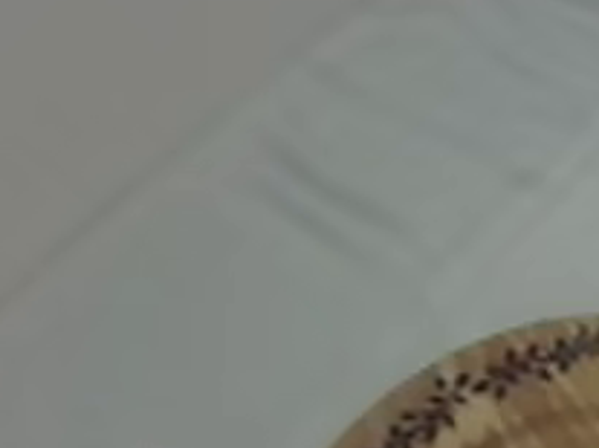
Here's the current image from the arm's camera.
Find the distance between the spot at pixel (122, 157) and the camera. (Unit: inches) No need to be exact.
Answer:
28 inches
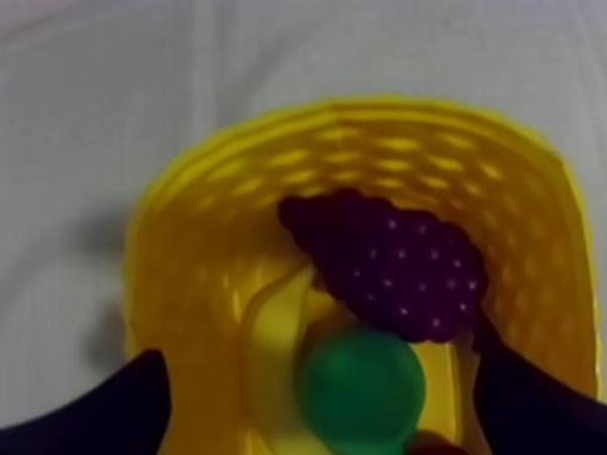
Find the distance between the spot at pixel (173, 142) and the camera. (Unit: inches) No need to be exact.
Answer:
12 inches
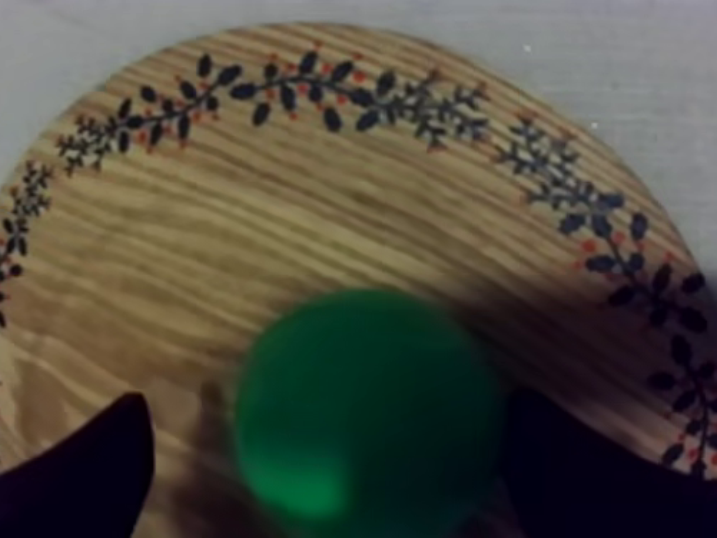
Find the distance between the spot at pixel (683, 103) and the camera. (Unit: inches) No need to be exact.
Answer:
6 inches
